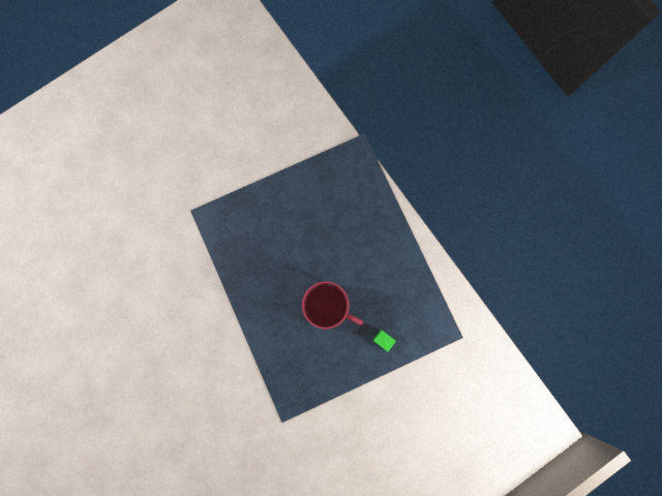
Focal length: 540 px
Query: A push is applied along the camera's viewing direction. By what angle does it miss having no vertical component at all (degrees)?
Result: 83
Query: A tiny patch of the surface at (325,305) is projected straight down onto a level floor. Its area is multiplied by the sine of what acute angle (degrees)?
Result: 90
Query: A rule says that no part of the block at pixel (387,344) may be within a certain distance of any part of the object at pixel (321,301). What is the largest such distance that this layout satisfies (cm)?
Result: 4.4
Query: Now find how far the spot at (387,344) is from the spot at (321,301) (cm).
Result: 16.4
